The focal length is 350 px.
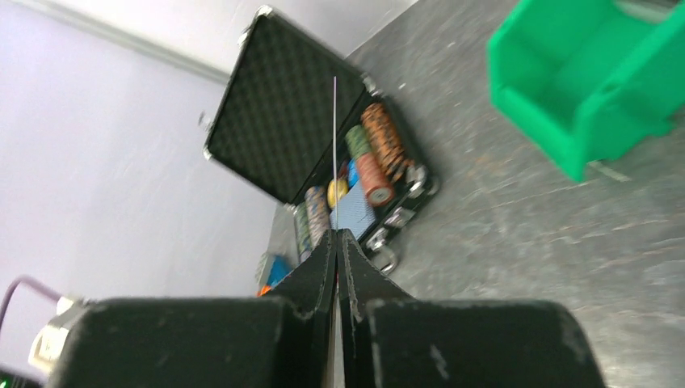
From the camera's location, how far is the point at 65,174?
747 millimetres

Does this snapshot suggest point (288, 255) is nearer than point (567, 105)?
No

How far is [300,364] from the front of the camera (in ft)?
0.147

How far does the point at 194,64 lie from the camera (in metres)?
0.888

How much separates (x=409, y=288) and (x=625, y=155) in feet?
0.805

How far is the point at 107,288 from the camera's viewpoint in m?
0.766

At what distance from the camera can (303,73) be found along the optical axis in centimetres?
55.9

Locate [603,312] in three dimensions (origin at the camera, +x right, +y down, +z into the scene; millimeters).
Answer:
(182, 81, 240)

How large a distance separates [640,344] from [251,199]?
2.747 feet

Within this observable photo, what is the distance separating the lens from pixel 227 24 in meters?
0.731

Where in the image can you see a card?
(335, 130)

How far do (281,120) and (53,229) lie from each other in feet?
1.817

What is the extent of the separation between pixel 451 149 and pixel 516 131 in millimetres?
82

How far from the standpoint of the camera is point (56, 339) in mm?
344

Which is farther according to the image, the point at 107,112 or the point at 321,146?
the point at 107,112

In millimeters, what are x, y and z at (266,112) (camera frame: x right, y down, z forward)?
(-129, -144, 609)

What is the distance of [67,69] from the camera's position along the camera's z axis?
2.522 ft

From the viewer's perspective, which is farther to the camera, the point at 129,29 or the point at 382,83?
the point at 129,29
